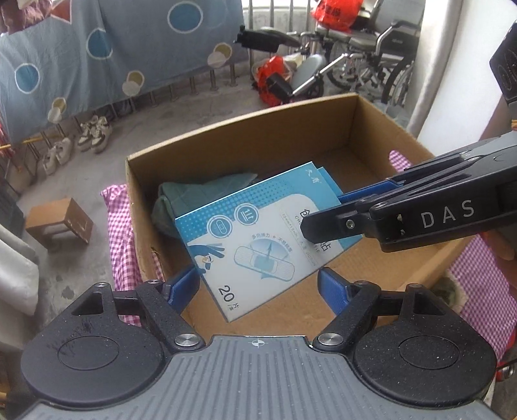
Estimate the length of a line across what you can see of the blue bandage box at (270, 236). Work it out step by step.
Real size ≈ 6.7 cm
Opposite edges: (246, 188), (295, 284)
Size in pixels = sqrt((295 - 246)^2 + (284 - 188)^2) = 108 px
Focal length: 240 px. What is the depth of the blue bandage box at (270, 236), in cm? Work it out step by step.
Depth = focal length * real size / size in pixels = 240 * 6.7 / 108 = 14.9 cm
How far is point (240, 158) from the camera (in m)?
0.338
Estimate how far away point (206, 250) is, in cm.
13.2
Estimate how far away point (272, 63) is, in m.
1.179
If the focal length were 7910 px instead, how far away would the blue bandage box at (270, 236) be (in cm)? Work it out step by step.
Depth = focal length * real size / size in pixels = 7910 * 6.7 / 108 = 490.7 cm
